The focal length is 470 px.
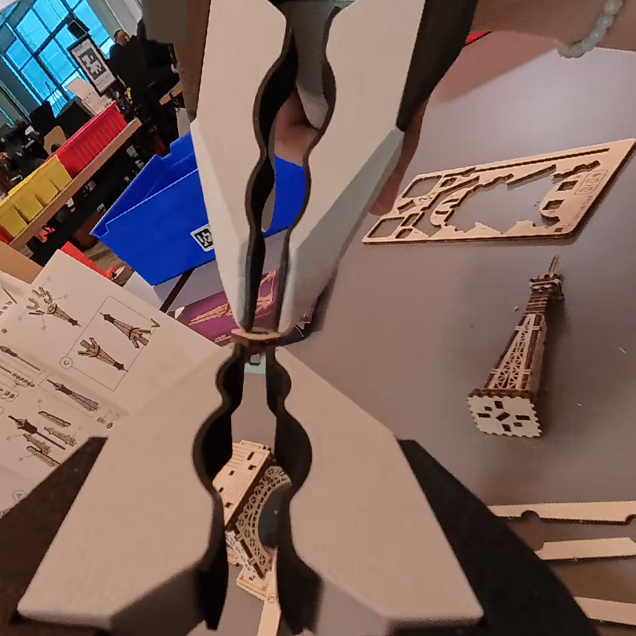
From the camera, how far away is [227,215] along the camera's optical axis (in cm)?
14.4

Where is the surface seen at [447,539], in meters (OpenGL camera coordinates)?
(0.021, -0.036, -0.074)

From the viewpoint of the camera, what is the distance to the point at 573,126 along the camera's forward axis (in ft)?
1.34

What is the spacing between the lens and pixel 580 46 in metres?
0.26

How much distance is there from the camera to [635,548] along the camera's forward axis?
0.558ft

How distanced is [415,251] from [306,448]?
312 mm

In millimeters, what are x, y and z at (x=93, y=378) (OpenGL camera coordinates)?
(-181, -50, -353)

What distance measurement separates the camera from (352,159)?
143mm

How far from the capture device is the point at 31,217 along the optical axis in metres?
1.73

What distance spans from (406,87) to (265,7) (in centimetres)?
5.0

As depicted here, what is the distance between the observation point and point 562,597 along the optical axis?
0.217 ft

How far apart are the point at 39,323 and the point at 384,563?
376 millimetres

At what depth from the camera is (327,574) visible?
0.211ft

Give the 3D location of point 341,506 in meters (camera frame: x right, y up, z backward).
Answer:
(0.004, -0.033, -0.078)

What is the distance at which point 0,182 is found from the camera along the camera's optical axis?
7.166 feet
